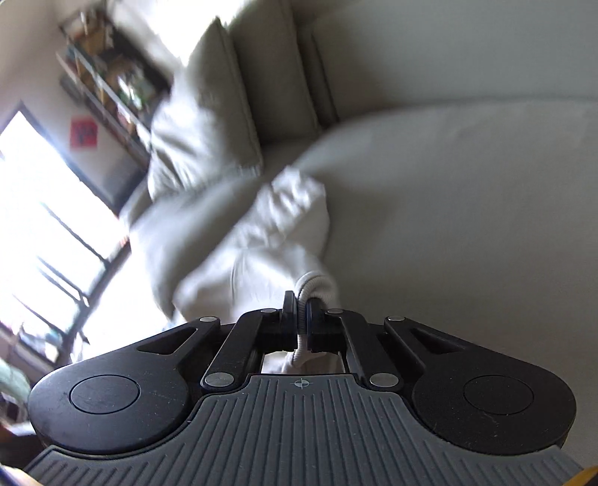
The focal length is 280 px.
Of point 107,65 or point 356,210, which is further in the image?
point 107,65

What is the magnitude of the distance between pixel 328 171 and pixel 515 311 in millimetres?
399

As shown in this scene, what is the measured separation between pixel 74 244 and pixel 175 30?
2787 mm

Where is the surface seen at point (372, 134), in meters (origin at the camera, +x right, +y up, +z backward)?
(0.130, 0.209, -0.505)

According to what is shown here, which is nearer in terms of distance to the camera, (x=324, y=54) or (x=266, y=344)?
(x=266, y=344)

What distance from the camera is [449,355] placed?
0.064 meters

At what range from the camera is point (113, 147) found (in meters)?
2.564

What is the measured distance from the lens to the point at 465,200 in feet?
0.937

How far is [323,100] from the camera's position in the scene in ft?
1.939

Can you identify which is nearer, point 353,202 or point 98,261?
point 353,202

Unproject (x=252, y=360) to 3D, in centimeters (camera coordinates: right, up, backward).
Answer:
(-1.4, -3.2, -6.9)

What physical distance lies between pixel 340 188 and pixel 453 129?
0.711 ft

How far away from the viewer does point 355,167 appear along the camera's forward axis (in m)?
0.462

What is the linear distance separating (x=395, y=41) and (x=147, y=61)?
5.470 ft

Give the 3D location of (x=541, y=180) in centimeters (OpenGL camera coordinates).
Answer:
(27.1, 7.0, -22.9)

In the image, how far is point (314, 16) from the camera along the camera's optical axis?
0.521m

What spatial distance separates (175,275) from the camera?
57.5 centimetres

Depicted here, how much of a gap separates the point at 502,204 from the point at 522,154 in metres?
0.096

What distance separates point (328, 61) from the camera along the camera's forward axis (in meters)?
0.521

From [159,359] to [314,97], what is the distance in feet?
2.159

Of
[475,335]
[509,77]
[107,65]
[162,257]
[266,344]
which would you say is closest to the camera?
[266,344]

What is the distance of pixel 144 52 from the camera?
1211 millimetres

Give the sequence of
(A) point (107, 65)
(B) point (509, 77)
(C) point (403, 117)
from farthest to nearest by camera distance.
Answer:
(A) point (107, 65)
(C) point (403, 117)
(B) point (509, 77)
